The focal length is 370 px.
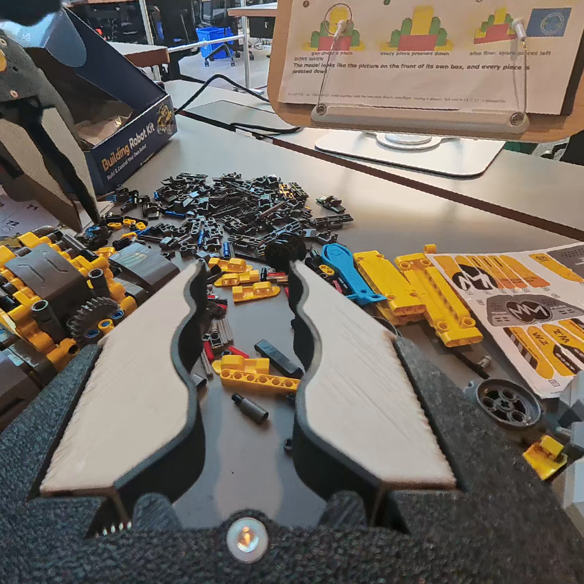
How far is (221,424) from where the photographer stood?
209mm

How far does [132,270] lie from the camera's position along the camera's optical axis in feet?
0.74

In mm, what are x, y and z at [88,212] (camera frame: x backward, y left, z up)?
(-327, 193, 74)

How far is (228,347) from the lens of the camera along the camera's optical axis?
0.833ft

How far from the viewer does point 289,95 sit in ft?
1.46

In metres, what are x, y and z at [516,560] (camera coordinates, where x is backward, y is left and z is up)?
(-0.056, -0.031, -0.039)

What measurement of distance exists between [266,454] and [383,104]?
15.06 inches

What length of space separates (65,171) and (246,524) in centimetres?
35.7

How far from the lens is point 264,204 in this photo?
15.33 inches

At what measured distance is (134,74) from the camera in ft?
1.58

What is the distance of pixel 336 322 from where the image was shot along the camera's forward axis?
0.342 ft

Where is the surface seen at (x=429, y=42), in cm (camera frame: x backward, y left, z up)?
(-40.8, -13.5, 25.4)

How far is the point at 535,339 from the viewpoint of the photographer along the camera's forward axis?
26.2cm

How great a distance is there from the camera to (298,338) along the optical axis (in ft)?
0.37
